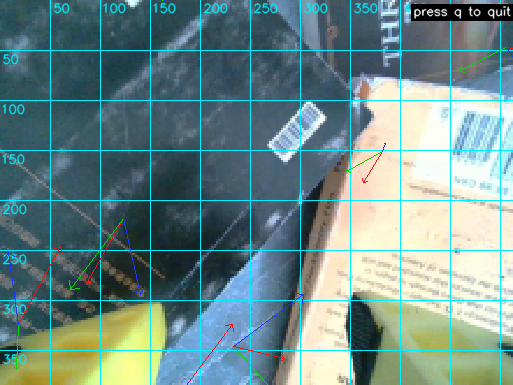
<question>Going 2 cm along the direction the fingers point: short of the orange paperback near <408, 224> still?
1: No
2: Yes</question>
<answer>2</answer>
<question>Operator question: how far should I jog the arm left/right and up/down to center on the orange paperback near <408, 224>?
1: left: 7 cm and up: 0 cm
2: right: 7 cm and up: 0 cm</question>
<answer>2</answer>
